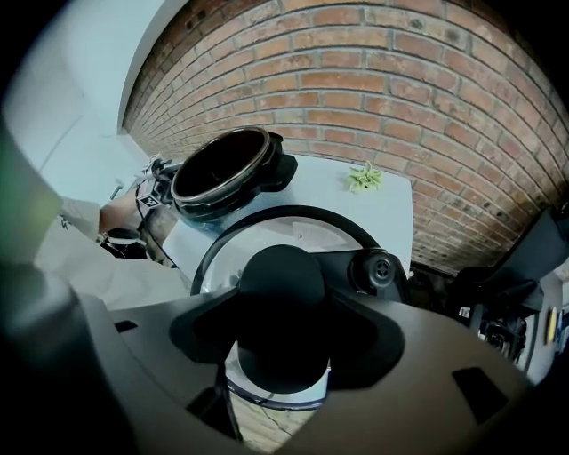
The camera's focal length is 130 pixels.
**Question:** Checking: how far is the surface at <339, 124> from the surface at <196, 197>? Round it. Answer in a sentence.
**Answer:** That's roughly 43 cm.

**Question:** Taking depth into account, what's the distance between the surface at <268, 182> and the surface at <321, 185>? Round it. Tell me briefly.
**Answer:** Straight line: 27 cm.

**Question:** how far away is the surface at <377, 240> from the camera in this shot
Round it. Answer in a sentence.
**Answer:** I'd estimate 29 cm.

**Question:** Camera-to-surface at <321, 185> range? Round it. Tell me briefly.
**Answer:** Maybe 41 cm.

